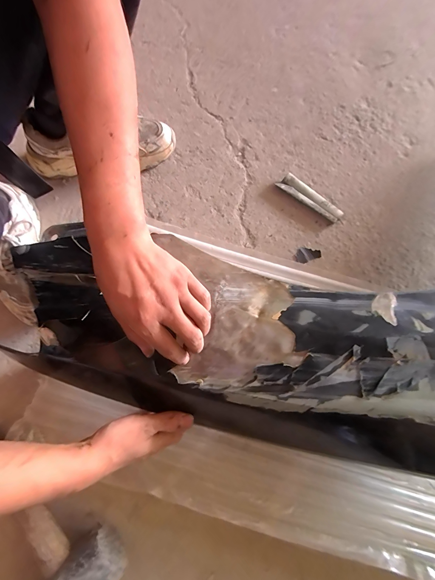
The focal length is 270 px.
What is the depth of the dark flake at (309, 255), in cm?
50.5
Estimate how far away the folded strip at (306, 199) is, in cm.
53.8
